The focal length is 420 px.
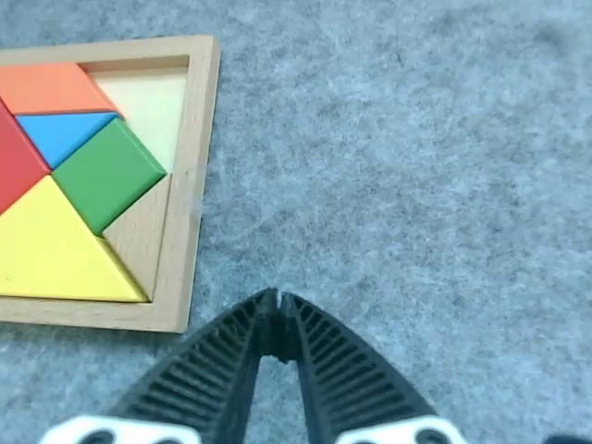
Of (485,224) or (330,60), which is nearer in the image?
(485,224)

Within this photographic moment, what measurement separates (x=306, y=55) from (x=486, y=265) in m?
0.11

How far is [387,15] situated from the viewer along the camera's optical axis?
0.17 m

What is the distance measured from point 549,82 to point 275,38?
0.11 meters

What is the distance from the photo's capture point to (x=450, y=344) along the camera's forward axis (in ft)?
0.44

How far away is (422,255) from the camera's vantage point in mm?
143

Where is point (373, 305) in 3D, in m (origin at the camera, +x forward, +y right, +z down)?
(0.141, 0.023, 0.028)

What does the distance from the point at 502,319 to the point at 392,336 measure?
0.04 metres

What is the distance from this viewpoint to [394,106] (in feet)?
0.52

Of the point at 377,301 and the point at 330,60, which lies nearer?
the point at 377,301

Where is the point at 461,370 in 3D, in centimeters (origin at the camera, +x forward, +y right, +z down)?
(13.1, 4.8, 4.6)

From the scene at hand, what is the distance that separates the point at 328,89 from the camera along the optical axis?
0.17 meters

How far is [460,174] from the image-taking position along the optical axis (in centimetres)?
14.7

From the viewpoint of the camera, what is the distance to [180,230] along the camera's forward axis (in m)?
0.15

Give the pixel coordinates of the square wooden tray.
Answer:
[199,139]

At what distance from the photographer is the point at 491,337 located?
13.3cm

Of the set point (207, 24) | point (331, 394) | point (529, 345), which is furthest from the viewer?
point (207, 24)
